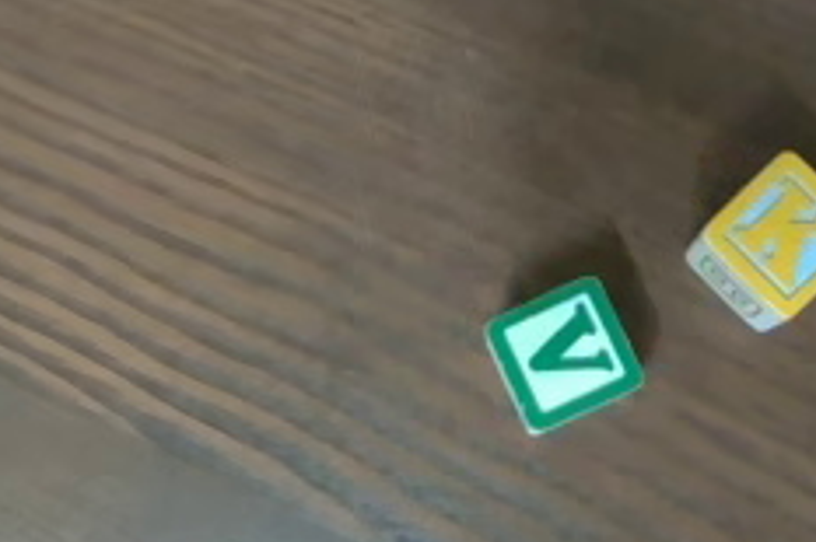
- camera range to the green-lettered cube at (558, 344) (cm): 28
- the green-lettered cube at (558, 344) measured width (cm): 3
